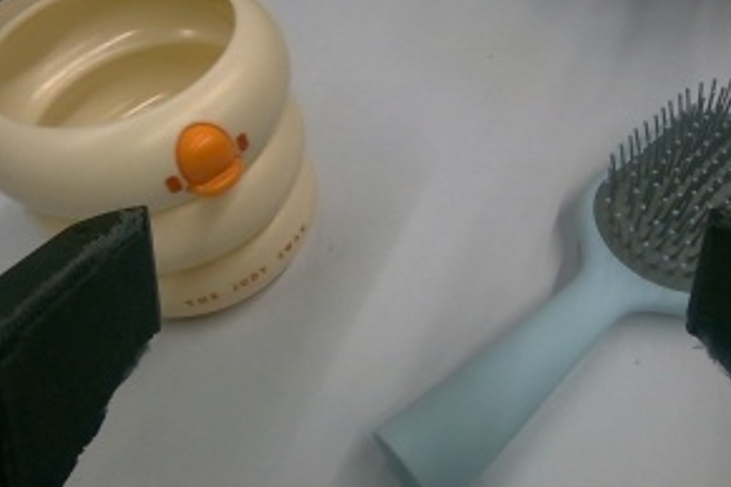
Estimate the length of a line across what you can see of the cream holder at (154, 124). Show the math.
Physical span ≈ 12.5 cm
Edge pixels: (19, 16), (308, 229)
Span in pixels = √((308 − 19)² + (229 − 16)²) = 359 px
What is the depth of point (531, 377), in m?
0.18
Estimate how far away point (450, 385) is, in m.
0.18
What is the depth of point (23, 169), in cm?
14.8
